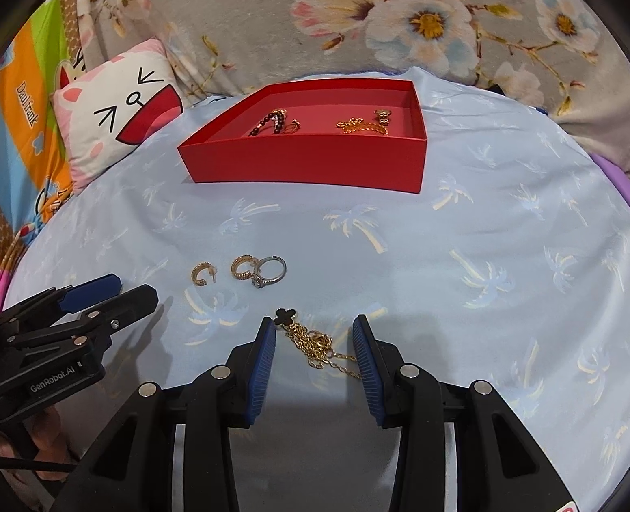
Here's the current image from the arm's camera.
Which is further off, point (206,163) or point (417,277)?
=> point (206,163)
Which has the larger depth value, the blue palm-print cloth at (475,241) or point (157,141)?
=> point (157,141)
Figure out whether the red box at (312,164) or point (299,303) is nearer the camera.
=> point (299,303)
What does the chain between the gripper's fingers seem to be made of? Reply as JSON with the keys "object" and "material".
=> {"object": "chain", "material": "gold-colored metal"}
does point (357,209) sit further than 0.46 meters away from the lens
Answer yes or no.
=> no
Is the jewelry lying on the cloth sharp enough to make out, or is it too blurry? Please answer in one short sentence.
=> It is sharp enough to make out the individual pieces.
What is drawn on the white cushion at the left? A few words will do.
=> A laughing cartoon face
